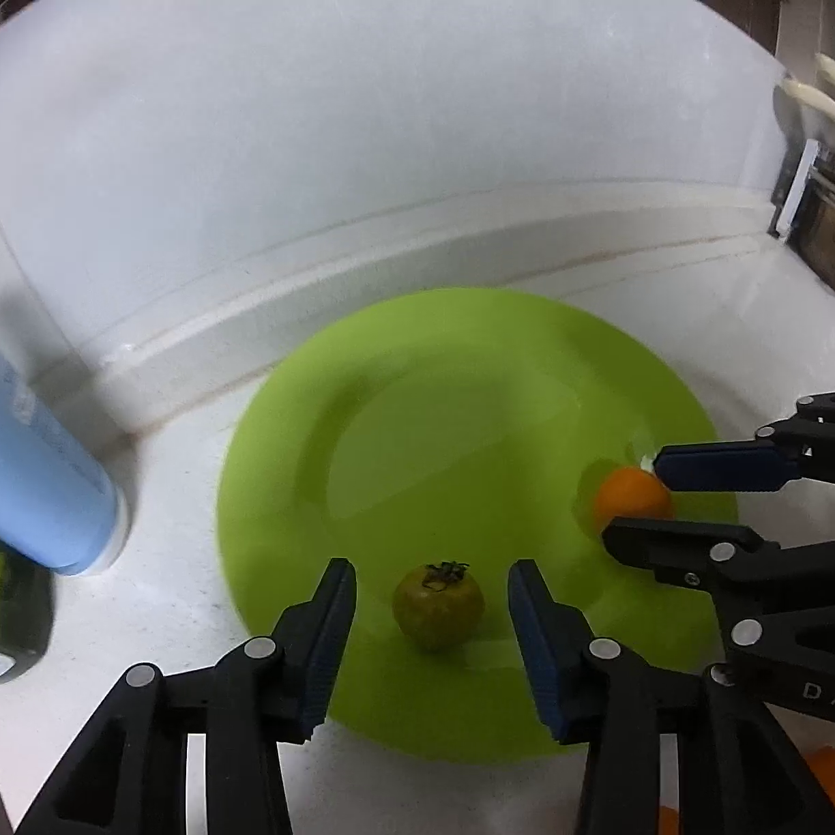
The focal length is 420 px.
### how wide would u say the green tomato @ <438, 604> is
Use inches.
1.1 inches.

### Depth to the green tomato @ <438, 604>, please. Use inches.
4.8 inches.

